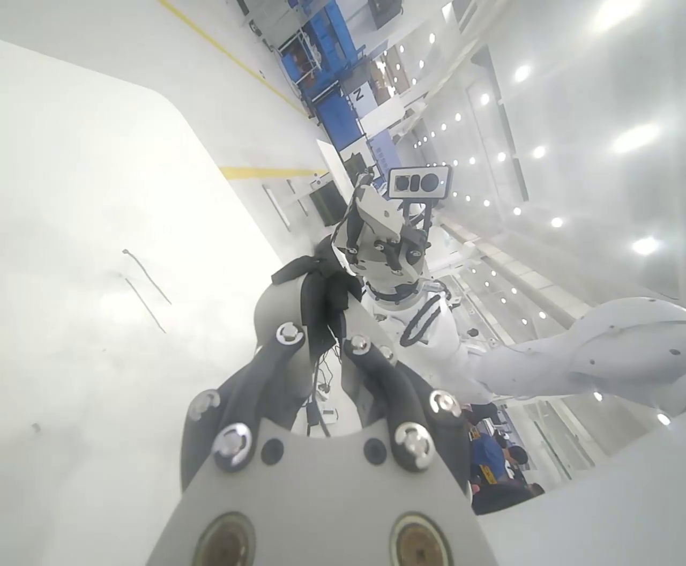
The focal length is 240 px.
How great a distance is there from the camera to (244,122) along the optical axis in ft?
7.835

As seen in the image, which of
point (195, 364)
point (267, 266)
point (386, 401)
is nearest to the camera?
point (386, 401)

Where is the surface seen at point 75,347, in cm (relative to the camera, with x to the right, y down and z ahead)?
(-26.2, 6.8, 24.6)

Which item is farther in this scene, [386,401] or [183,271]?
[183,271]

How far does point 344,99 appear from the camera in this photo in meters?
5.283

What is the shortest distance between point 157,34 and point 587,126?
520.6 cm

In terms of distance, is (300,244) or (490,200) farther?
(490,200)

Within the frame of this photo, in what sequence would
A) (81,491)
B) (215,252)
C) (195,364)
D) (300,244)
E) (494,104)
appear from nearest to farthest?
(81,491) → (195,364) → (215,252) → (300,244) → (494,104)

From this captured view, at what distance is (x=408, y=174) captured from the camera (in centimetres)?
26.3

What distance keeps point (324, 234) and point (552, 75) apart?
4.172 meters

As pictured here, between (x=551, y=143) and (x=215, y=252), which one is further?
(x=551, y=143)

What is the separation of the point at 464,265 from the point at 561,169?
2.759 meters

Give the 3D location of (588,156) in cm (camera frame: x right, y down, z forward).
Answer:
(382.0, -184.6, 353.5)

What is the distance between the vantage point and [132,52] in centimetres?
144.6

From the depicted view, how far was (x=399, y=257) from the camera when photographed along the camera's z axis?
20.7cm

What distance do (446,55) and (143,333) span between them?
23.832 feet

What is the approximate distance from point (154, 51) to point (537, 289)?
6763 millimetres

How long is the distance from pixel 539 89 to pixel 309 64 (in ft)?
13.419

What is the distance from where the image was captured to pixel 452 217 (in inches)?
264.91

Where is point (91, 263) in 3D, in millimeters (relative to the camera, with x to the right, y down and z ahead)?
(-285, -21, 286)

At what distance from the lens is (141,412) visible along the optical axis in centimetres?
27.1

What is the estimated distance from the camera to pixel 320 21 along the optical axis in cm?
436.7

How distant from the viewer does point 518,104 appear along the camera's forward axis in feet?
13.771
